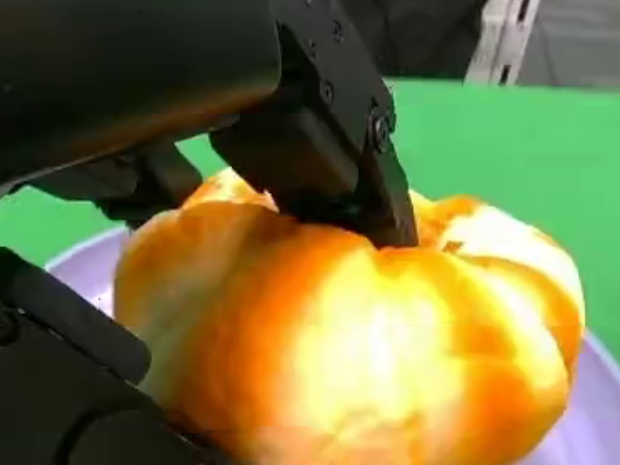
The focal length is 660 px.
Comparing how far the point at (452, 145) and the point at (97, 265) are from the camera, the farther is the point at (452, 145).
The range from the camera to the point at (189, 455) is 9.1 cm.
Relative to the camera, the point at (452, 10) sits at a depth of 95.0 cm.
